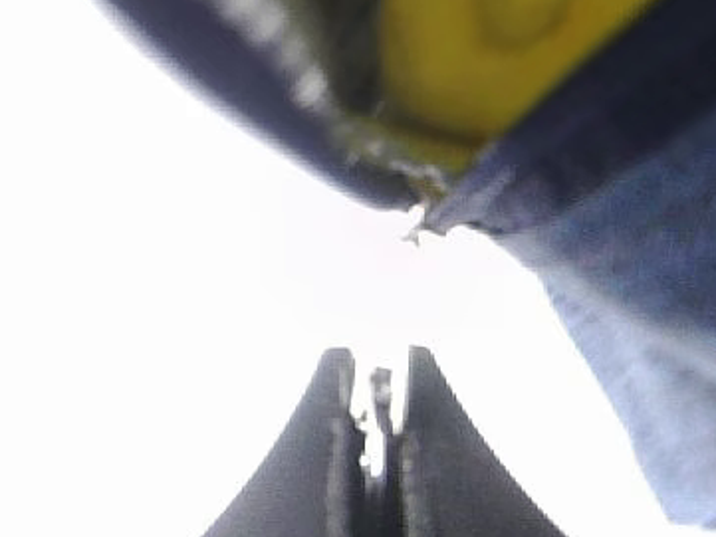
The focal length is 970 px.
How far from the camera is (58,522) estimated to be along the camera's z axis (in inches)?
7.63

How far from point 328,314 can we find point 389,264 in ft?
0.052

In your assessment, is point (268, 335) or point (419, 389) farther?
point (268, 335)

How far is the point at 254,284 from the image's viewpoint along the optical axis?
202mm

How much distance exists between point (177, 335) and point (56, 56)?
3.14 inches

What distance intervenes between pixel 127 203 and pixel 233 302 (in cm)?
3.5

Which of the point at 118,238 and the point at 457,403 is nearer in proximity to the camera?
the point at 457,403

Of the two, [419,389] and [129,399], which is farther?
[129,399]

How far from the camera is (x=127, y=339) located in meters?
0.203

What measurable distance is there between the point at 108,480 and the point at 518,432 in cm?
8.0

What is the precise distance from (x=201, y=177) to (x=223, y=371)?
1.75 inches

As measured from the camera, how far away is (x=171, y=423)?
0.640 feet

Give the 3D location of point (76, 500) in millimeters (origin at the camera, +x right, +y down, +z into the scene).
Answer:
(-54, 45, 194)

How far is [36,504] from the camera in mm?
196

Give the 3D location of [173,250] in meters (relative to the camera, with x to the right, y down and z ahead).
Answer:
(-0.039, -0.004, 0.208)

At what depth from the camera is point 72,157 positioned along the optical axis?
0.729ft

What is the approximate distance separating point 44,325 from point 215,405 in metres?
0.043

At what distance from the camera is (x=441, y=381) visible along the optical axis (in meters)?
0.106

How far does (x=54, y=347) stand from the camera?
20.6cm

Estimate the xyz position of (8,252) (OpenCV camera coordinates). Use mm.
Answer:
(-77, -4, 217)

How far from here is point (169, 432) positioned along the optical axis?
19.5cm
